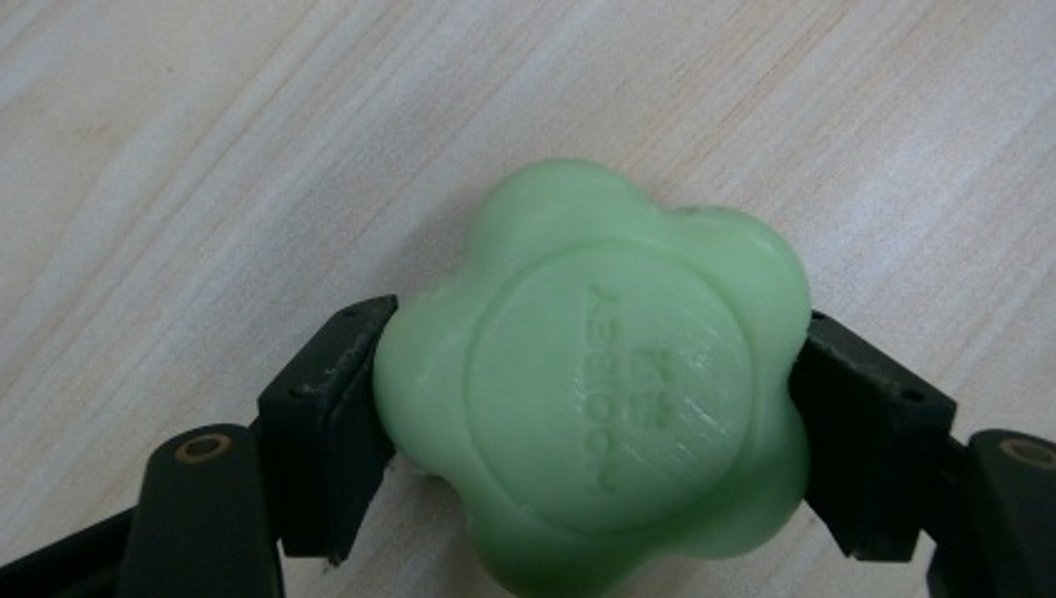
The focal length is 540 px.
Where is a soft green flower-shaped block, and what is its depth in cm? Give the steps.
Position in the image: (581, 372)
Edge pixels: (374, 377), (785, 377)
Size in pixels = 785 - 374 = 411 px
Real size ~ 5.3 cm
Distance from the camera = focal length * real size / size in pixels = 540 * 5.3 / 411 = 7.0 cm
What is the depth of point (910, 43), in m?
0.11
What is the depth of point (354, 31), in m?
0.11
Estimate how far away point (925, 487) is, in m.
0.07
